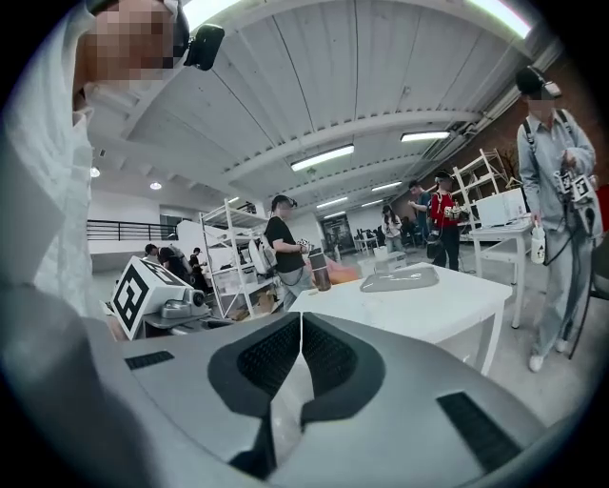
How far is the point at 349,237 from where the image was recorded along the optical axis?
17.947ft

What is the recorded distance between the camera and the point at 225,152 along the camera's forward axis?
6.797ft

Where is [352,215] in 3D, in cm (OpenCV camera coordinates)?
(198.7, -109.3, 562.6)

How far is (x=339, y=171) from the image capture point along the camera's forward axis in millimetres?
3885

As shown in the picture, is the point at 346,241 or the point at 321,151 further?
the point at 346,241

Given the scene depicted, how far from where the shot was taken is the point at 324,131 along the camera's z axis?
2113 millimetres

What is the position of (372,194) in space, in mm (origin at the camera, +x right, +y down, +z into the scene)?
(2792, -1940, 5358)

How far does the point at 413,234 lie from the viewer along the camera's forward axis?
440.7 centimetres

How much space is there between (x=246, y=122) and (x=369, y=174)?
13.808 feet

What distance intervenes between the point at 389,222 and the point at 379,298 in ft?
10.22

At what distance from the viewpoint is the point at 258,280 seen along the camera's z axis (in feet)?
7.88

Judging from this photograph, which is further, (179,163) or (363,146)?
(363,146)

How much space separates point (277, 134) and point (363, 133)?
1726 mm

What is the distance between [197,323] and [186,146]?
271.5cm

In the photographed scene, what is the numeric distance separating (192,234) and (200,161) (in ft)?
18.60

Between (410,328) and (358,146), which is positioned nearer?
(410,328)

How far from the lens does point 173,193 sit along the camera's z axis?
5070 mm

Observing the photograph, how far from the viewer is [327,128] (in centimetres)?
209.6

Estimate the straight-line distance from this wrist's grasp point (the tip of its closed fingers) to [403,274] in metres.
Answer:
0.79

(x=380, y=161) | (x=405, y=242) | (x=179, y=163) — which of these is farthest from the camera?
(x=405, y=242)

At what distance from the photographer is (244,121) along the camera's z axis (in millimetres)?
1590

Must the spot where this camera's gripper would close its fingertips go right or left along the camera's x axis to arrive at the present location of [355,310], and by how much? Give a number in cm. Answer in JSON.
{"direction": "right", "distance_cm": 20.6}

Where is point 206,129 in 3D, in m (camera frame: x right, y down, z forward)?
(-1.360, -1.583, 1.463)

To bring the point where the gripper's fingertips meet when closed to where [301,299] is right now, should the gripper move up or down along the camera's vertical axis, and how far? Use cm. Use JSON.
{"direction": "down", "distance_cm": 27.3}

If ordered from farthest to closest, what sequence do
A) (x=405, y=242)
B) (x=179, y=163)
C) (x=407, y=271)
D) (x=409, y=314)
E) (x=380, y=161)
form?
1. (x=405, y=242)
2. (x=380, y=161)
3. (x=179, y=163)
4. (x=407, y=271)
5. (x=409, y=314)

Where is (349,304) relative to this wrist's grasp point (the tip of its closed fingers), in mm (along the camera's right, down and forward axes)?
(203, 210, 465)

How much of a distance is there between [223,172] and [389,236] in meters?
3.98
